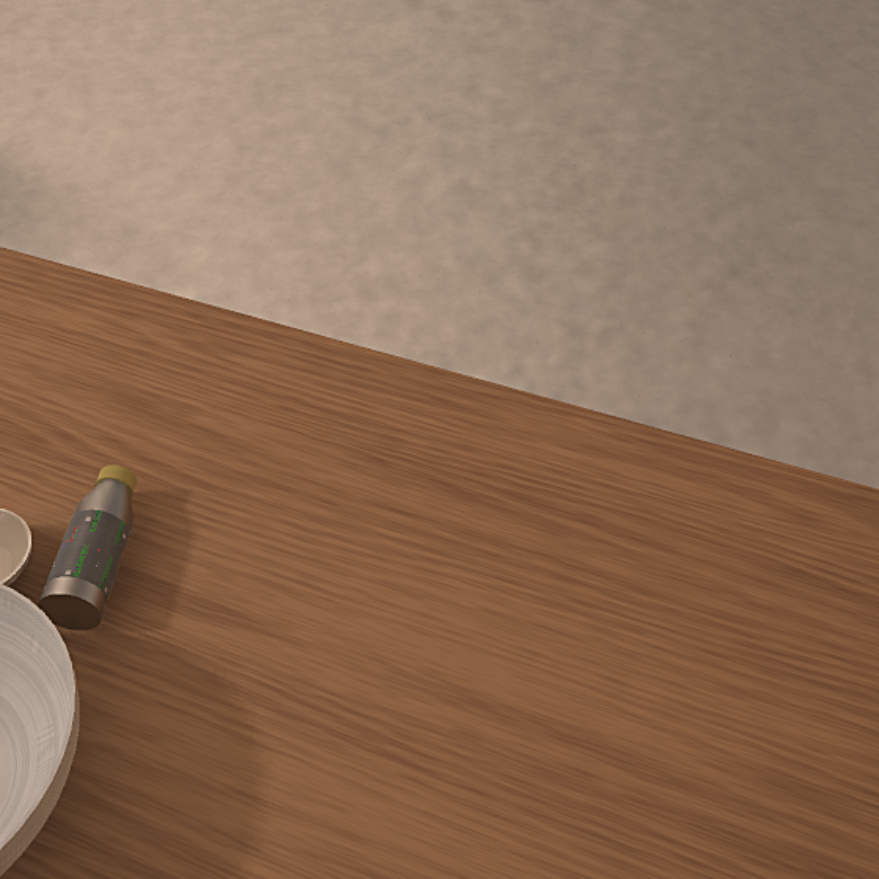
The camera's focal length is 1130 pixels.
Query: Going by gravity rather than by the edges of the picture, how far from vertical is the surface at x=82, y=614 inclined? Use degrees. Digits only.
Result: 0
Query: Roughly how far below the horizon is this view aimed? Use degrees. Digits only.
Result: 46
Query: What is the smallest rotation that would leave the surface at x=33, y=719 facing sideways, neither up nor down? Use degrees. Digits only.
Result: 56
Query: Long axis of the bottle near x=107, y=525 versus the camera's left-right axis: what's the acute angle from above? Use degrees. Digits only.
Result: 86
